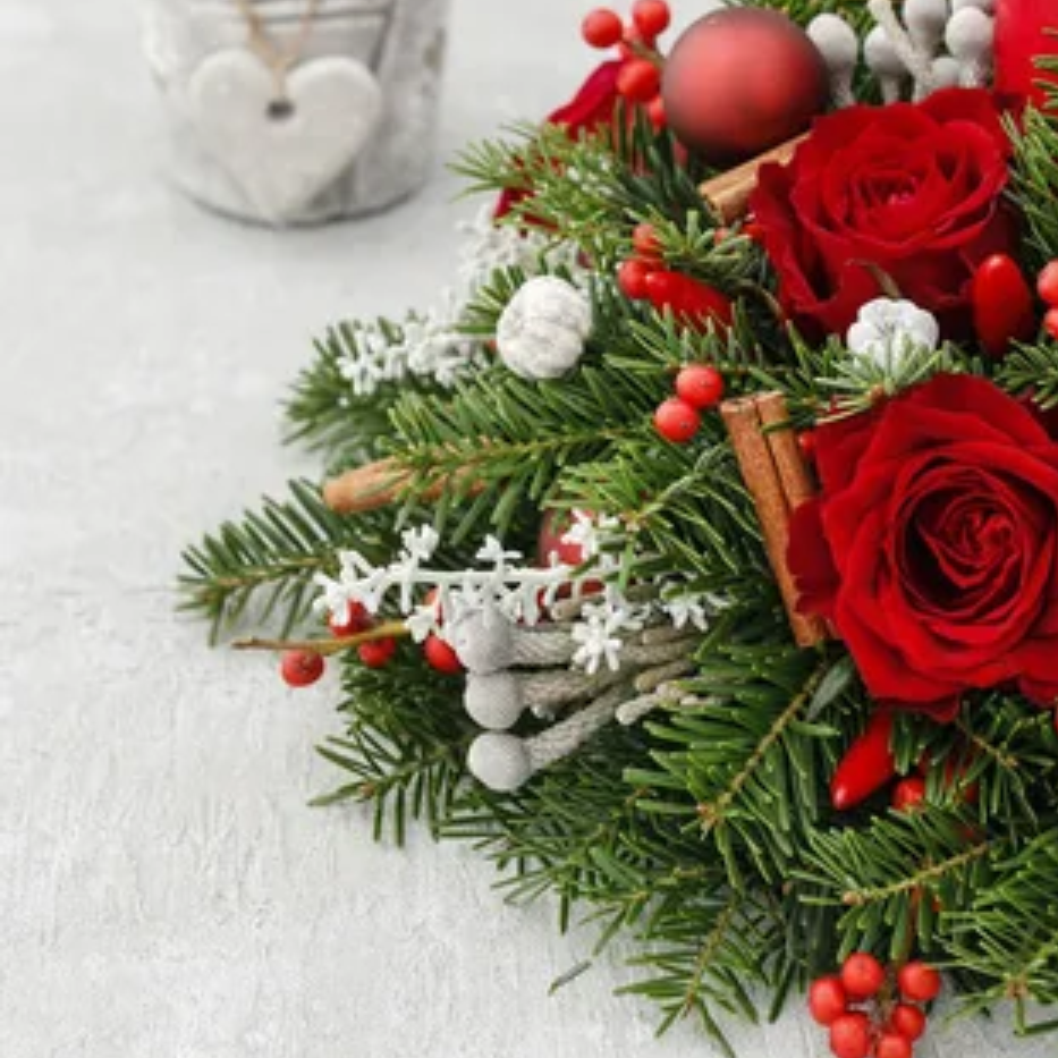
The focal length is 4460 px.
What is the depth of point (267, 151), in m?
1.208
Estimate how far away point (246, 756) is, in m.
0.978
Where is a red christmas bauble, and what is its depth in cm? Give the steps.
Location: (743, 83)
Endpoints: (668, 124), (811, 45)
Size in pixels = sqrt((811 - 668)^2 + (124 - 45)^2) = 163 px
True size ≈ 3.6 cm
Depth = focal length * true size / size in pixels = 4460 * 3.6 / 163 = 98.5 cm
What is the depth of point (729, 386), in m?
0.938
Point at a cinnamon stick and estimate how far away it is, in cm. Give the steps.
Location: (770, 508)
Endpoints: (739, 403), (807, 648)
Size in pixels = sqrt((807 - 739)^2 + (648 - 403)^2) = 254 px
True size ≈ 5.2 cm
Depth = focal length * true size / size in pixels = 4460 * 5.2 / 254 = 91.3 cm
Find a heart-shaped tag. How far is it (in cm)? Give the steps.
Location: (280, 127)
Endpoints: (195, 120), (372, 130)
Size in pixels = sqrt((372 - 195)^2 + (130 - 120)^2) = 177 px
True size ≈ 4.8 cm
Depth = focal length * true size / size in pixels = 4460 * 4.8 / 177 = 120.9 cm
